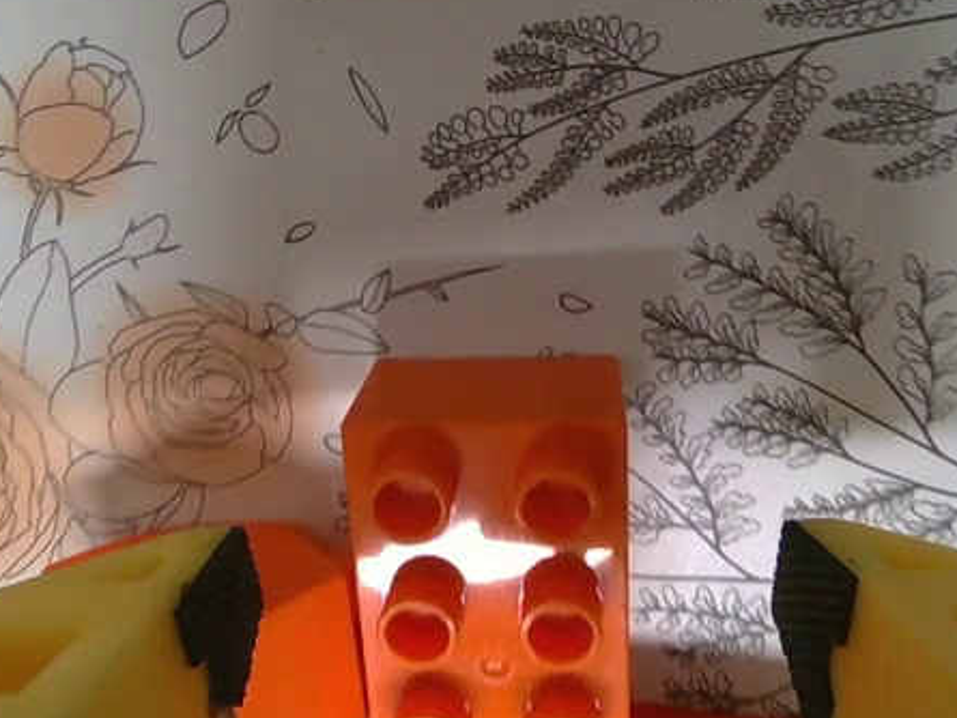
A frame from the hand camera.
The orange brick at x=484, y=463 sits 1.2 cm from the gripper's fingertips.
